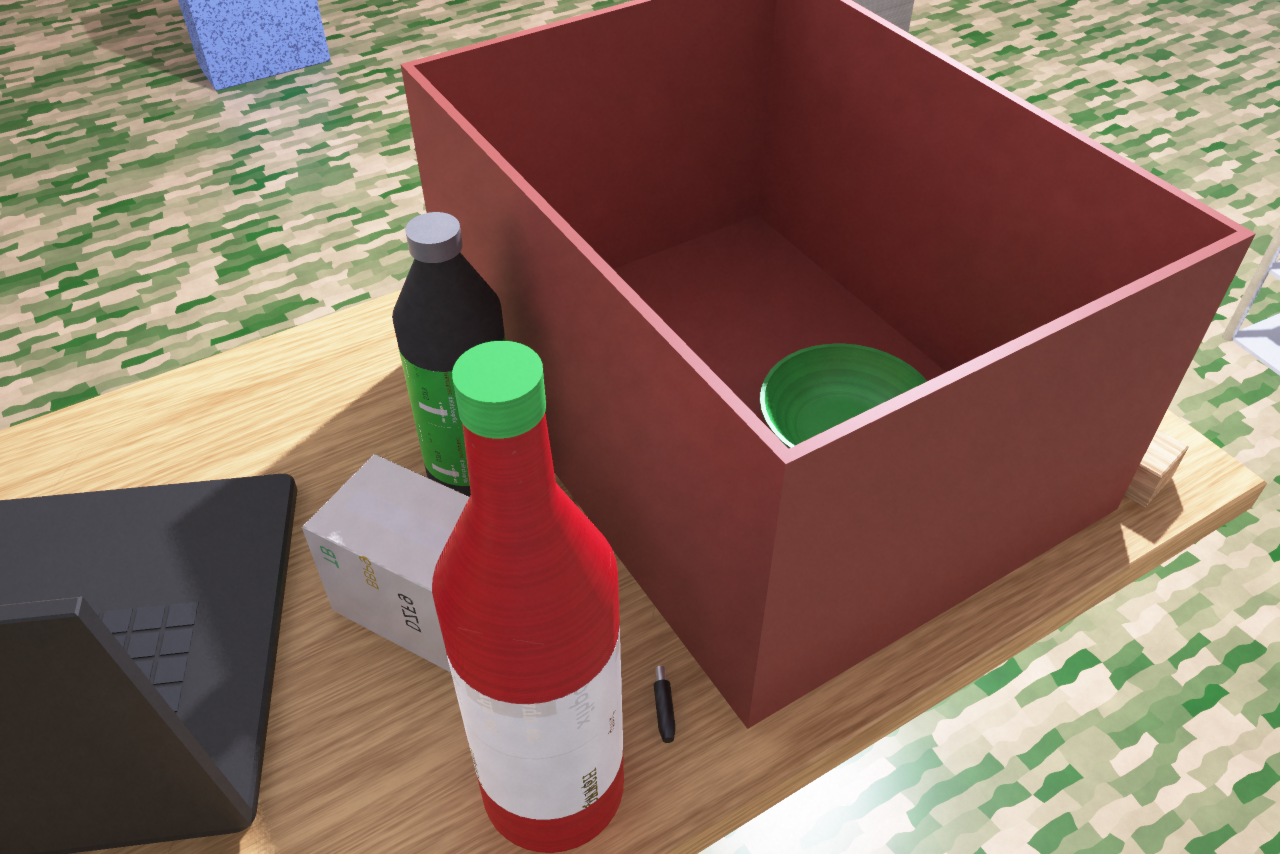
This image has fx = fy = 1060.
how far away is the bottle at (438, 335) from the camera in this shot
approx. 60.5 cm
between pixel (653, 792) and pixel (452, 89) which is further from camera
pixel (452, 89)
From where this photo was taken, how far away is the plug at (664, 706)?
approx. 58.8 cm
How far from the camera would you say pixel (1042, 850) is?
approx. 128.9 cm
checking depth order, pixel (208, 119) or pixel (569, 185) nearer the camera?
pixel (569, 185)
In terms of depth, which comes first from the camera: pixel (201, 650) or pixel (341, 135)?
pixel (201, 650)
Distance from the bottle at (438, 335) to pixel (1042, 850)?
approx. 107.6 cm
